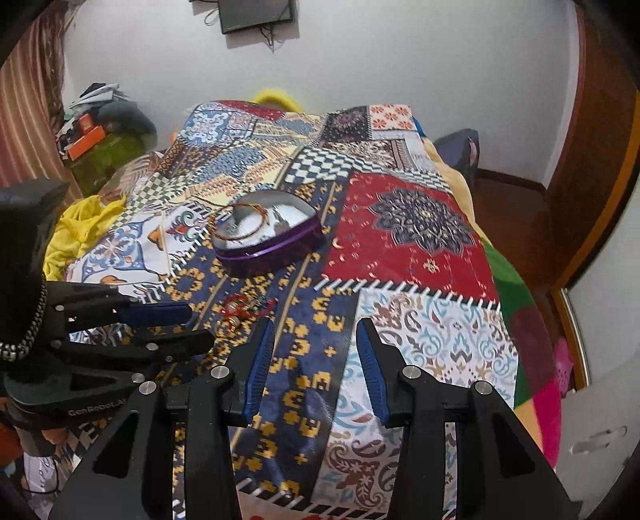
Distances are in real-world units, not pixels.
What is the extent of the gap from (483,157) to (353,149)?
1.341 m

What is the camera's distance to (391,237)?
0.222 metres

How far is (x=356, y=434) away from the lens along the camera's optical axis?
0.374ft

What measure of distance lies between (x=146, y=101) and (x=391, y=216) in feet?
6.157

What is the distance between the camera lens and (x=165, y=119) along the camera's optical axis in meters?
1.272

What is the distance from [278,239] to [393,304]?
0.105m

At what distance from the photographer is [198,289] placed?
21.4 centimetres

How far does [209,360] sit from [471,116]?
1.698 m

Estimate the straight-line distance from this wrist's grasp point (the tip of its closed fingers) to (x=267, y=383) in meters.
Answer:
0.054

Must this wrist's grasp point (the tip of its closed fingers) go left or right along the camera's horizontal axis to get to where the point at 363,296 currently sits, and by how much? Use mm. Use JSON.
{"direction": "right", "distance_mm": 36}

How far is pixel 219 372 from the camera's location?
0.076 metres

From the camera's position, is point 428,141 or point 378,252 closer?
point 378,252

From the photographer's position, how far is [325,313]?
0.175 m

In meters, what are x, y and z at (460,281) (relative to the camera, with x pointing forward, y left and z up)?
(0.180, -0.123, -0.014)

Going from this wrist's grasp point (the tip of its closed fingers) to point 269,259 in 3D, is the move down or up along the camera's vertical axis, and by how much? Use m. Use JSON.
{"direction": "up", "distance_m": 0.041}

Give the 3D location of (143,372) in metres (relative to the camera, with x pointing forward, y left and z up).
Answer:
(0.097, 0.088, -0.056)

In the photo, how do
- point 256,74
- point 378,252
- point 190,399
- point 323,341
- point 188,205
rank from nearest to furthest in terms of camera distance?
point 190,399
point 323,341
point 378,252
point 188,205
point 256,74

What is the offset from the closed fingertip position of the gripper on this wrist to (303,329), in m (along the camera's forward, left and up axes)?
(0.041, 0.008, -0.009)

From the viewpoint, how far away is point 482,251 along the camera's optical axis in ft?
0.677

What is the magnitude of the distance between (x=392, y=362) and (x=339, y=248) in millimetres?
149

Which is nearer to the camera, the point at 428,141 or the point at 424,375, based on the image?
the point at 424,375

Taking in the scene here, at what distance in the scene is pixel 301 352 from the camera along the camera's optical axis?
158mm

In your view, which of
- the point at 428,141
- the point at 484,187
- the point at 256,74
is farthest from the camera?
the point at 484,187

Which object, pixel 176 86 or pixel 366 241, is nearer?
pixel 366 241

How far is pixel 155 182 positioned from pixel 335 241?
500 millimetres

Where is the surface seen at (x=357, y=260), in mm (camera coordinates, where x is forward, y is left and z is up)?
(207, -38, 3)

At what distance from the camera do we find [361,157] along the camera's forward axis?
508 mm
